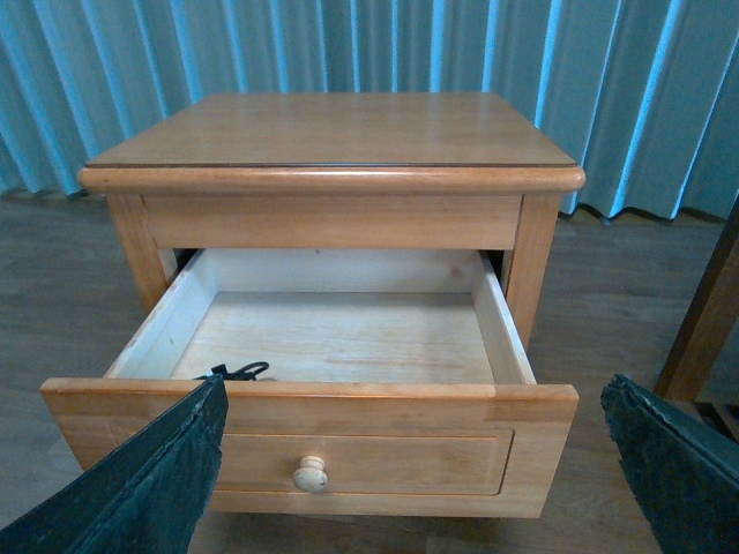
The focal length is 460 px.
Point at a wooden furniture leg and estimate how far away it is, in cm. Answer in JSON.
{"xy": [524, 262], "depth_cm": 47.9}
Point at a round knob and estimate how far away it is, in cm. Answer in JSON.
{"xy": [308, 478], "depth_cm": 32.8}
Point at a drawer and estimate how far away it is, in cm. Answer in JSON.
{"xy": [396, 397], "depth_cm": 30.7}
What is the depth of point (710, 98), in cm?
125.1
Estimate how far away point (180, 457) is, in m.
0.078
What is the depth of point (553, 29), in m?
1.280
